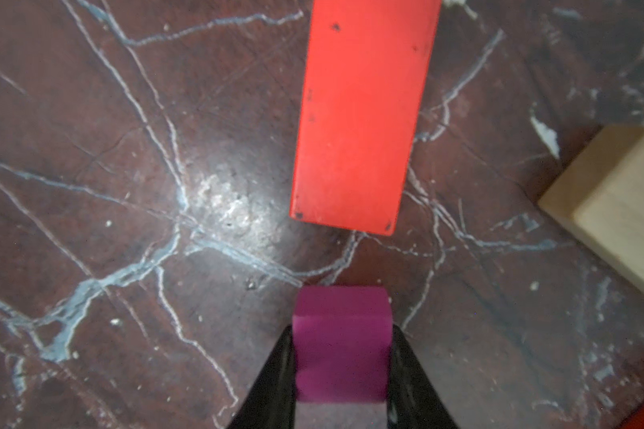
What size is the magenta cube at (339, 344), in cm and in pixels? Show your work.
Actual size ~ 2.9 cm
Edges: (293, 344), (390, 344)
Apparent size = 390 - 293 = 97 px
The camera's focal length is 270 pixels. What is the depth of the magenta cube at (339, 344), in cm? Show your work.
Depth = focal length * actual size / apparent size = 270 * 2.9 / 97 = 8.1 cm
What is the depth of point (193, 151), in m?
0.09
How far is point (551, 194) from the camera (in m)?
0.08
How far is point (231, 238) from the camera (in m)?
0.09
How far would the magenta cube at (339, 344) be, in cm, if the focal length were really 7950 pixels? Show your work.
Depth = focal length * actual size / apparent size = 7950 * 2.9 / 97 = 237.7 cm
